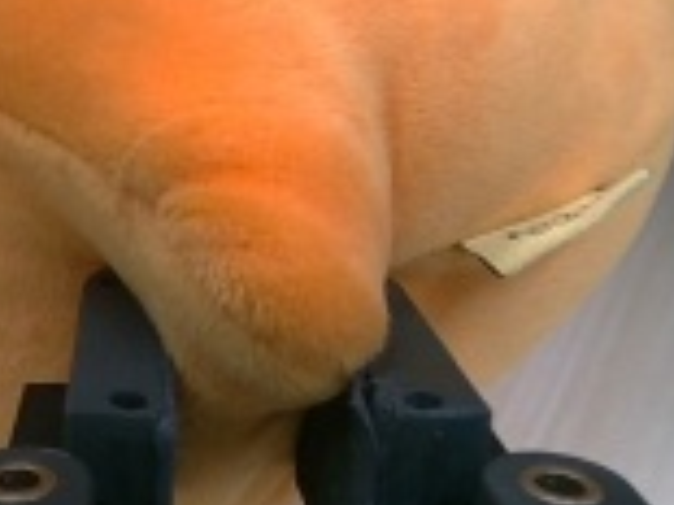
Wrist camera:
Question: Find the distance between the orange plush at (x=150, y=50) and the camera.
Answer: I'd estimate 9.2 centimetres.

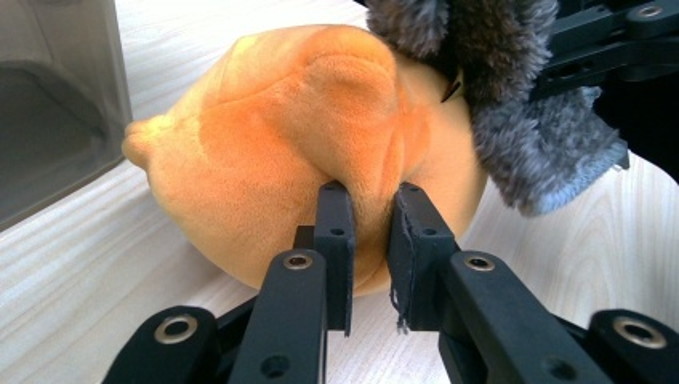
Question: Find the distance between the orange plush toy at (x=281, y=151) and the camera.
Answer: I'd estimate 10.5 centimetres.

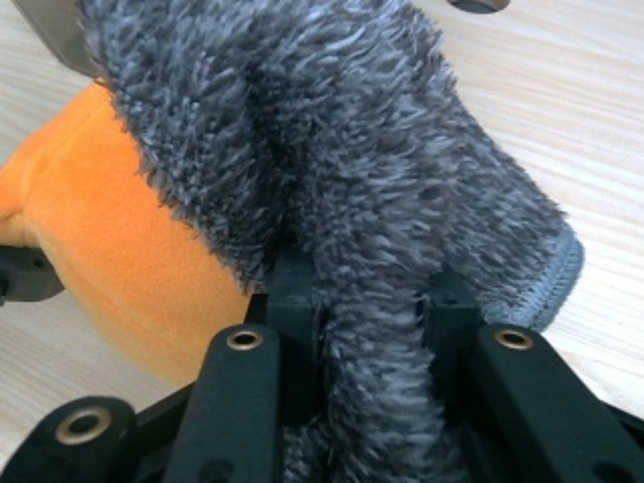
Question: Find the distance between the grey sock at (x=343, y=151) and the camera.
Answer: I'd estimate 7.4 centimetres.

